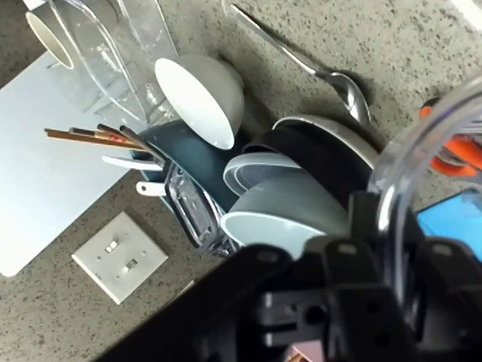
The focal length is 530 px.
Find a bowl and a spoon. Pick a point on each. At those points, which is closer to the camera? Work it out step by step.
Bowl: at (198, 81), depth ≈ 55.2 cm
Spoon: at (337, 79), depth ≈ 46.1 cm
Depths: 46.1 < 55.2
Closer to the camera: spoon
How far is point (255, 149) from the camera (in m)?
0.52
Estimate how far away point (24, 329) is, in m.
0.85
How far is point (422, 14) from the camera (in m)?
0.35
